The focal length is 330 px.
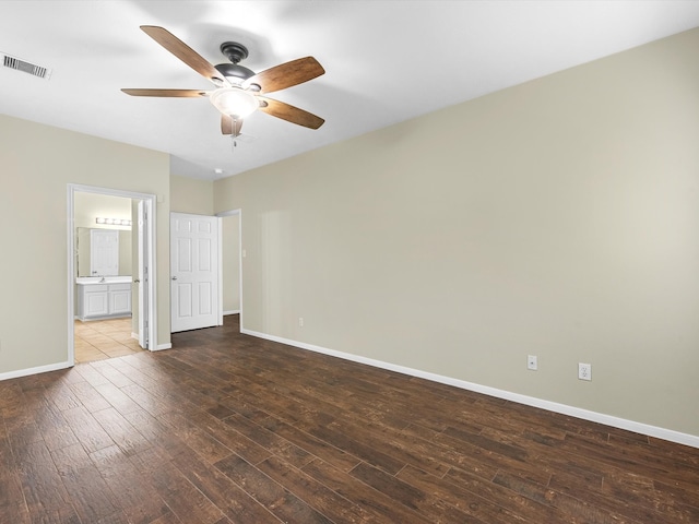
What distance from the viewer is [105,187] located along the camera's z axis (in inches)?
162

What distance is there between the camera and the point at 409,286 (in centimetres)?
361

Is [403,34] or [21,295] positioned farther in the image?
[21,295]

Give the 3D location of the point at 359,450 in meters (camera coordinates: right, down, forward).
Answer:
(0.07, 1.25, 2.19)

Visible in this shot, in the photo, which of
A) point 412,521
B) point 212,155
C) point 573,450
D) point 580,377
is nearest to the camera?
point 412,521

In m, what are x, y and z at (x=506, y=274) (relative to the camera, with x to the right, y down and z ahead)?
(1.42, 0.11, 2.99)

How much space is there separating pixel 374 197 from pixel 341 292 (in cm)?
127

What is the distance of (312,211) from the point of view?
180 inches

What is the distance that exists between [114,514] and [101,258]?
759 cm

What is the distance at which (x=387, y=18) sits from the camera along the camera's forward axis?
208cm

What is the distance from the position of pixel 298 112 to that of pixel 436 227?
1.73 metres

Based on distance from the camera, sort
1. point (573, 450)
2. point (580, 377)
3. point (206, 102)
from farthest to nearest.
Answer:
point (206, 102)
point (580, 377)
point (573, 450)

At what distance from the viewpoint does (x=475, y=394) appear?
3.09 m

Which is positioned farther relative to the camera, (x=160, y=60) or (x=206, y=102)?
(x=206, y=102)

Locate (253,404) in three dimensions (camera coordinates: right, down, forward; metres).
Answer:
(-0.83, 1.24, 2.88)

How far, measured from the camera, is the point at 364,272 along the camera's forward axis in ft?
13.2

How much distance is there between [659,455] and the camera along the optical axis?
2.12m

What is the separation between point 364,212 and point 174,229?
141 inches

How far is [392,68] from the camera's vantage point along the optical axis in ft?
8.62

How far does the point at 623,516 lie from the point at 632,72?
2.86 metres

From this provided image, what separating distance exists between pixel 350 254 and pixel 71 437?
9.84ft

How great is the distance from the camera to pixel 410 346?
11.9ft

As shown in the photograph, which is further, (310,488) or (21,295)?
(21,295)
